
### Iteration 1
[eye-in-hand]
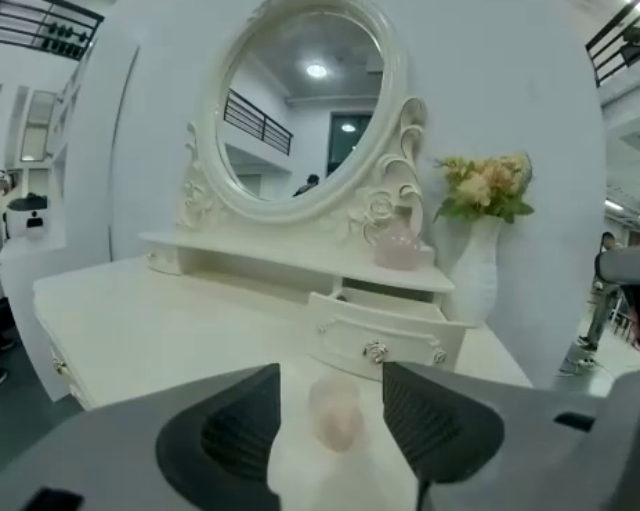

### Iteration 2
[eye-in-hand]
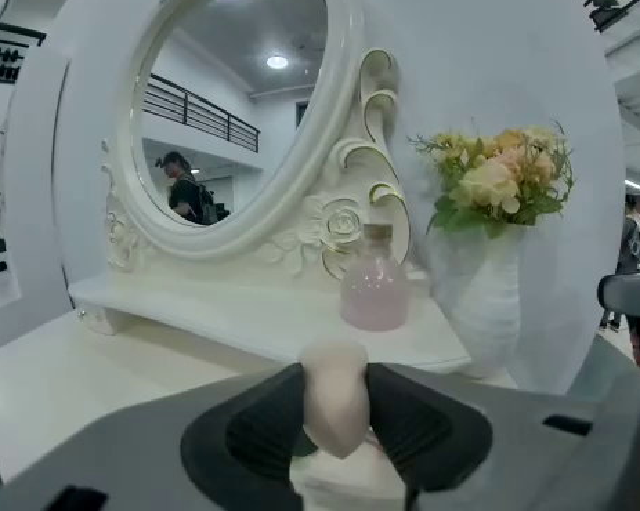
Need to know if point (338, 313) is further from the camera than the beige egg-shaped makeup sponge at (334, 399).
yes
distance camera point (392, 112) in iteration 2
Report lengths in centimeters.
25.0
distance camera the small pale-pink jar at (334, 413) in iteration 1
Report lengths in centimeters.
13.4
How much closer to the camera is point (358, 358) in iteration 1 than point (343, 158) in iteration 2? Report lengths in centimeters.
4.3
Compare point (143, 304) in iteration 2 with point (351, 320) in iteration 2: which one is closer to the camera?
point (351, 320) in iteration 2
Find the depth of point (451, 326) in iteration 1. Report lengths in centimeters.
17.2
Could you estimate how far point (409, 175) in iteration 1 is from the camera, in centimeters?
36.2
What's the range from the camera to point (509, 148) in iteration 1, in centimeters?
31.8
